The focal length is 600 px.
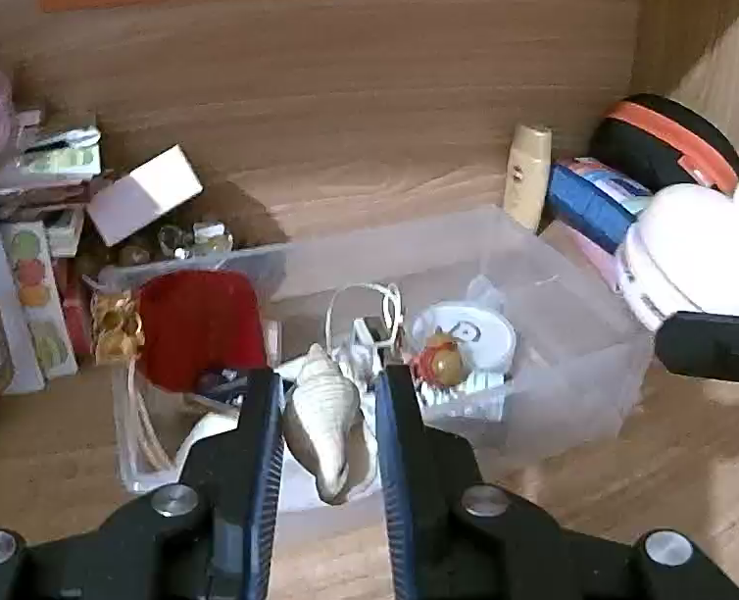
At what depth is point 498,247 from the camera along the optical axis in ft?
1.329

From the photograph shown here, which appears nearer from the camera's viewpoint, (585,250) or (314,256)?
(314,256)

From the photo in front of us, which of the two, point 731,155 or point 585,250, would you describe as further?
point 585,250

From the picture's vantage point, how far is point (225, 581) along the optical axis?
7.2cm

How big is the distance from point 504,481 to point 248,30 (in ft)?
1.103

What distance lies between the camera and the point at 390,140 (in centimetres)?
47.9

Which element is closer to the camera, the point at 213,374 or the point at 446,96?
the point at 213,374

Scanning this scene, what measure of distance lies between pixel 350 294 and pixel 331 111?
15.1cm

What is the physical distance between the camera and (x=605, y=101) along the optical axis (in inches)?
21.38

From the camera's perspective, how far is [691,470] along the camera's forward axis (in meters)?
0.305

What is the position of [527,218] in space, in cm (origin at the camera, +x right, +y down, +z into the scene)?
(14.0, -7.0, 51.7)

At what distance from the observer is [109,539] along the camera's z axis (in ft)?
0.234

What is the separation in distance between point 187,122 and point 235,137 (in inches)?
1.52

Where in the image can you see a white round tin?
(467, 331)

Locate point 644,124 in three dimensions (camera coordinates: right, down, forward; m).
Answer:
(0.237, -0.144, 0.461)

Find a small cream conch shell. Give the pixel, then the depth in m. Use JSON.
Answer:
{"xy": [329, 425], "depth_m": 0.122}

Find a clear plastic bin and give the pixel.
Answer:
(569, 375)

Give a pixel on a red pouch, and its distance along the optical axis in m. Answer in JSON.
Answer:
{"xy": [202, 322], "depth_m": 0.279}

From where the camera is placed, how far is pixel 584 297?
0.329m

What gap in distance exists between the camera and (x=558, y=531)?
76mm

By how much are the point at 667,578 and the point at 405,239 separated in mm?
331
